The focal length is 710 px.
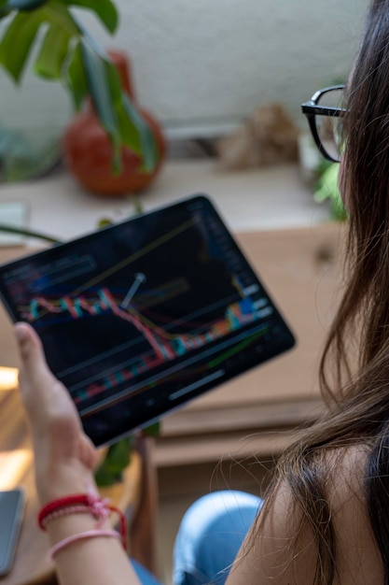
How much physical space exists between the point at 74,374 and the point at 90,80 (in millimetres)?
313

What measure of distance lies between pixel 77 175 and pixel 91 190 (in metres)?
0.04

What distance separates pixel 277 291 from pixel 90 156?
46 cm

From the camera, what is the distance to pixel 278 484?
1.43ft

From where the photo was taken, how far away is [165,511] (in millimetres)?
1230

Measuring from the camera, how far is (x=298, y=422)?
44.6 inches

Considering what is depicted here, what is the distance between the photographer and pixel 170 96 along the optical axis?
4.95ft

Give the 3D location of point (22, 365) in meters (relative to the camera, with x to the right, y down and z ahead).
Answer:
(-0.15, 0.06, 0.63)

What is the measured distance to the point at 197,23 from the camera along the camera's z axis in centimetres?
143

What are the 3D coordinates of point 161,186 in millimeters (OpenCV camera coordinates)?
(-68, -221, 1473)

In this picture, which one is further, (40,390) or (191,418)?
(191,418)

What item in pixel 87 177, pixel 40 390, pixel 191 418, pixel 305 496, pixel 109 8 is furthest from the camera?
pixel 87 177

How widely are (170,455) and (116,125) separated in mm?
565

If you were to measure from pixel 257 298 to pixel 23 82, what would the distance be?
1.01 metres

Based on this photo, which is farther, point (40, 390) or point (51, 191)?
point (51, 191)

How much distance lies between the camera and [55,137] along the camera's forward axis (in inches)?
60.7

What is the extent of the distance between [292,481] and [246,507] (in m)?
0.33

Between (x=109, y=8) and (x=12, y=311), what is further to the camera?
(x=109, y=8)

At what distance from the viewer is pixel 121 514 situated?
67 cm

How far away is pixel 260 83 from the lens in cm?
152

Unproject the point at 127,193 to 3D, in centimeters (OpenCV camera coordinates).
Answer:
(-13, -20, 142)

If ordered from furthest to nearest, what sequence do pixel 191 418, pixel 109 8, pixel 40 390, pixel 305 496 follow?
pixel 191 418
pixel 109 8
pixel 40 390
pixel 305 496

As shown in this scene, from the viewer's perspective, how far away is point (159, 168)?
143 centimetres
